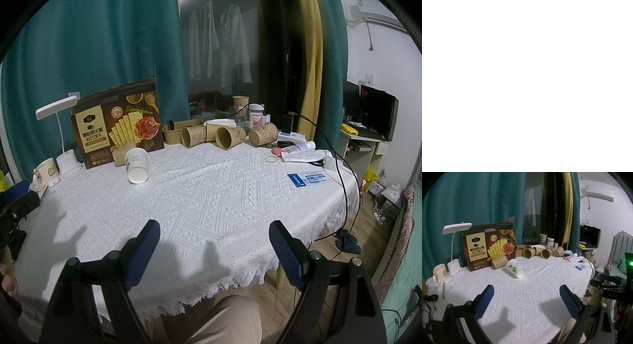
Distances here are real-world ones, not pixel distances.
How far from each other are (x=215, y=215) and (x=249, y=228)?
2.63 inches

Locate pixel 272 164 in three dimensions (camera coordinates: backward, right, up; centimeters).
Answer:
(-42.4, 16.1, 3.4)

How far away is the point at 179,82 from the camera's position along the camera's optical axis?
54.0cm

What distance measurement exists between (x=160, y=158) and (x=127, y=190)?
177 millimetres

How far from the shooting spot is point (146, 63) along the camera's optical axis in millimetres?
477

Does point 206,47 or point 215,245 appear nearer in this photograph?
point 215,245

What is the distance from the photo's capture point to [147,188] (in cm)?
37.0

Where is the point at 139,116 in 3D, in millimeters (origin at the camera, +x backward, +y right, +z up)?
(-480, -251, 202)

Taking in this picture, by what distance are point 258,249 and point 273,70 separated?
1217 millimetres

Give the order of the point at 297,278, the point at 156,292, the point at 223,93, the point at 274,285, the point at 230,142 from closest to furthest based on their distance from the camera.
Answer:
1. the point at 297,278
2. the point at 156,292
3. the point at 230,142
4. the point at 274,285
5. the point at 223,93

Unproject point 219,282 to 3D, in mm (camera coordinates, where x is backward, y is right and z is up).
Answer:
(-207, 8, -160)

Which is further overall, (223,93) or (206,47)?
(223,93)

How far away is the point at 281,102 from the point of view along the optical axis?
1007mm

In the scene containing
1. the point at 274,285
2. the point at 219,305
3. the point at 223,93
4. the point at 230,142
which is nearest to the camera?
the point at 219,305

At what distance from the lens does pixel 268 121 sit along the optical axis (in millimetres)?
566

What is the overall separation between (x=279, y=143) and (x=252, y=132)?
0.102m

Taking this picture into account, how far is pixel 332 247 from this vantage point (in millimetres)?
873

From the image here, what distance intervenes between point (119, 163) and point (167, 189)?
23.6cm

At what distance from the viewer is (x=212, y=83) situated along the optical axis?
1.005 m

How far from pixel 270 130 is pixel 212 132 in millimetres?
200

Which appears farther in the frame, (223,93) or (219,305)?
(223,93)

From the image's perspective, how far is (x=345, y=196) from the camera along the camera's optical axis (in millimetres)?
313

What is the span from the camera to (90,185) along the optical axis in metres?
0.385
